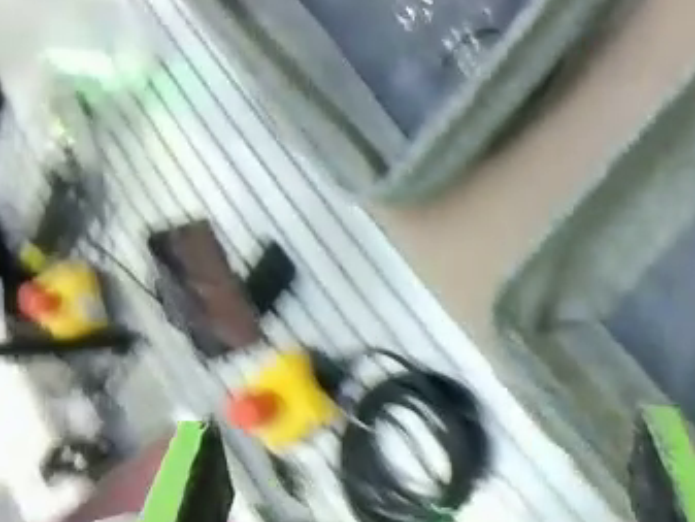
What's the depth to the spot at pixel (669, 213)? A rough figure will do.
approximately 40 cm
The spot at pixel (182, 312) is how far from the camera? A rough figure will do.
approximately 68 cm
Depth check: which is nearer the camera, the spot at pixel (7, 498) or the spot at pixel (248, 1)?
the spot at pixel (248, 1)
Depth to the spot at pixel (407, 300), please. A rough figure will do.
approximately 68 cm
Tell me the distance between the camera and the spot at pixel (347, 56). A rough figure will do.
approximately 53 cm
